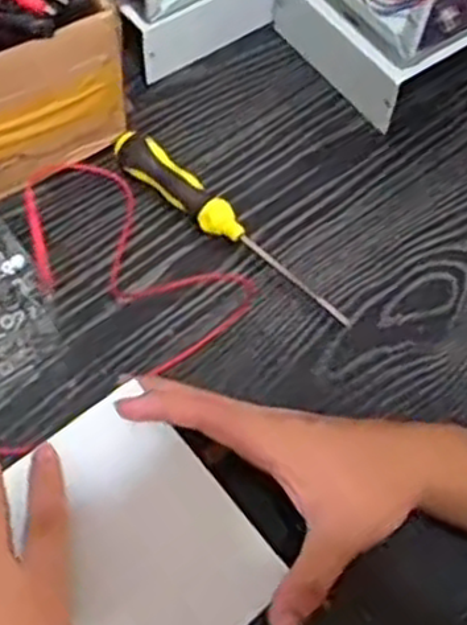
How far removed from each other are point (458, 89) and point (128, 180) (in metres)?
0.281

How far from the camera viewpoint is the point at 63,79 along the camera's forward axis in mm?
597

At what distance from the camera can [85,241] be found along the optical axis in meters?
0.654

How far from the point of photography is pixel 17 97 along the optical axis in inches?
23.09

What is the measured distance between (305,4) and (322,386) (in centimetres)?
30.0

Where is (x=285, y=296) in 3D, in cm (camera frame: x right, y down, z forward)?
(3.6, -1.1, 61.2)

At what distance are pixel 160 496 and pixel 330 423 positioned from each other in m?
0.103

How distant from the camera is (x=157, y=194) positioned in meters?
0.649

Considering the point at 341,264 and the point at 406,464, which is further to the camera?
the point at 341,264

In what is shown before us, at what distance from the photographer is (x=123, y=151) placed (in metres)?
0.652

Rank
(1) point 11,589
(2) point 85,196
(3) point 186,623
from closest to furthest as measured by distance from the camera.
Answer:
(1) point 11,589
(3) point 186,623
(2) point 85,196

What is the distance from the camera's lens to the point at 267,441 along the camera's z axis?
0.497 meters

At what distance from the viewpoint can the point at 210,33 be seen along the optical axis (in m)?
0.699

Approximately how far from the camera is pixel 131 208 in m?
0.651

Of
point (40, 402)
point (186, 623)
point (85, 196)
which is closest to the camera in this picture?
point (186, 623)

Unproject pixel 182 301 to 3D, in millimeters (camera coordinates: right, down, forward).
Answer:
(-36, -8, 624)

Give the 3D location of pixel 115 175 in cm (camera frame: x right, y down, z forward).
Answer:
(-8.7, -10.2, 65.2)

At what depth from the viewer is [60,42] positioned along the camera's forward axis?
57.7 cm

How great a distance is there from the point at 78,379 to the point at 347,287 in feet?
0.642

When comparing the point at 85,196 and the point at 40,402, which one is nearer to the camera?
the point at 40,402

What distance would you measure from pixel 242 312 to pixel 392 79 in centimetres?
21.1

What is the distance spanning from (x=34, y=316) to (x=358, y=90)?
30.3cm
